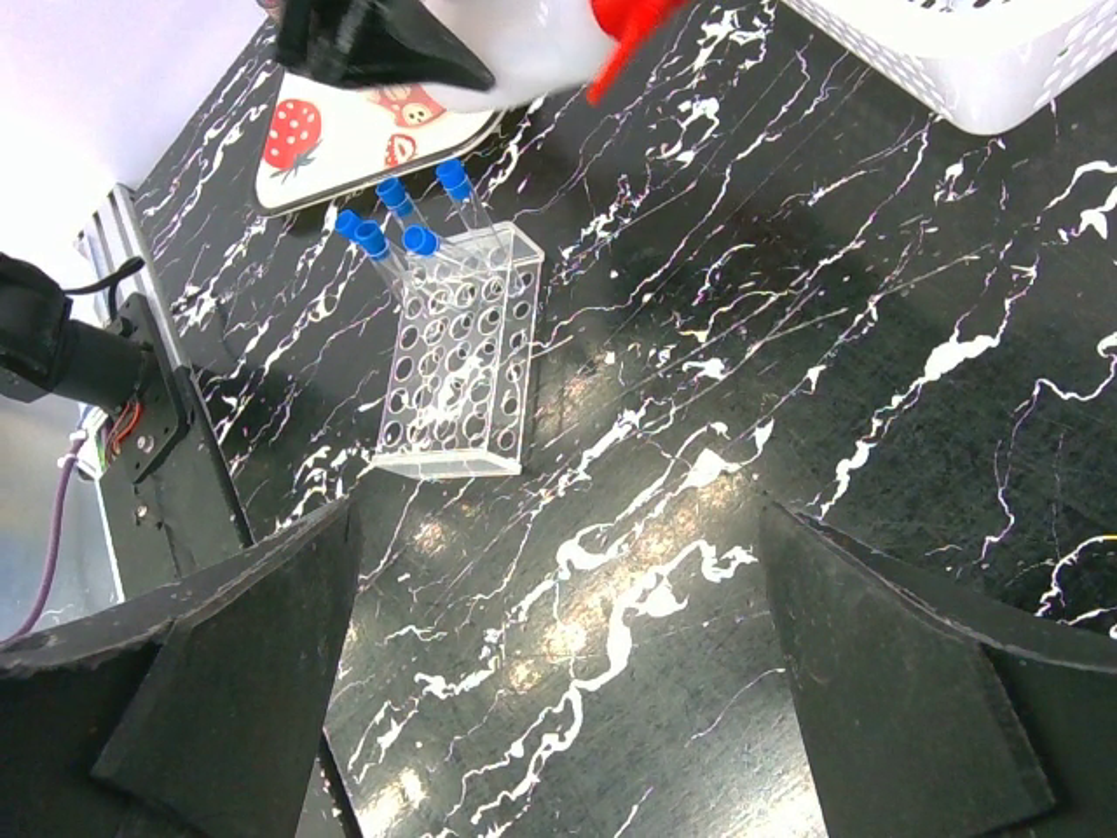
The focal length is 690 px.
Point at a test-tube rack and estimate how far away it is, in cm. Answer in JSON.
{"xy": [456, 405], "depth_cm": 39.2}
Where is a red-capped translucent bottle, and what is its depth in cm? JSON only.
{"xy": [545, 48], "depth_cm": 29.2}
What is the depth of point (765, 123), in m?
0.345
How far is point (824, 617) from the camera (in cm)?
11.0
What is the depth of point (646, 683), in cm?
29.3
